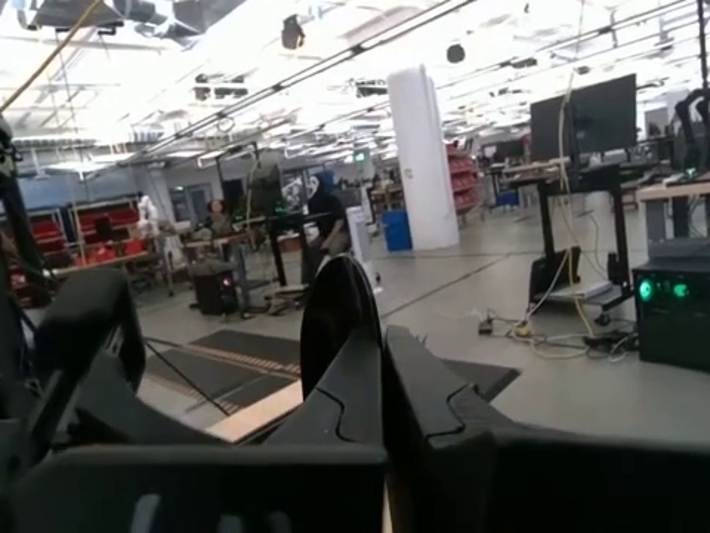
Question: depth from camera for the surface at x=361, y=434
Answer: Somewhere near 2.5 in.

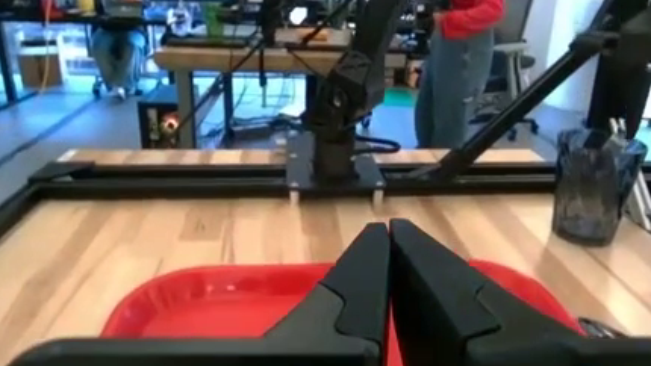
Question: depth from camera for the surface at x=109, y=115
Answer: Somewhere near 148.4 in.

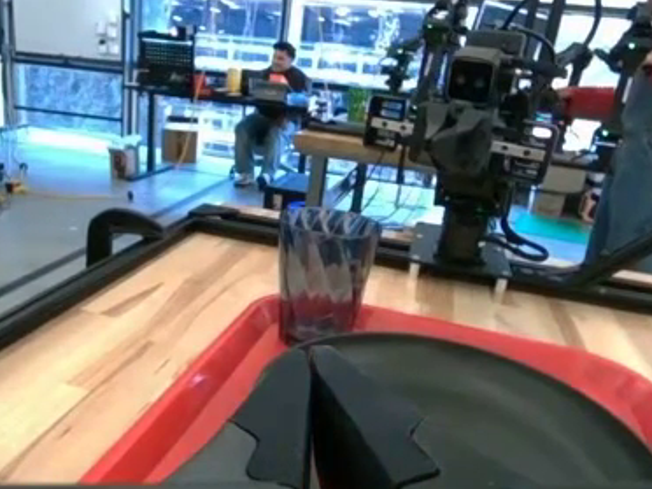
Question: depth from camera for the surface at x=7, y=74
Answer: Somewhere near 181.7 in.

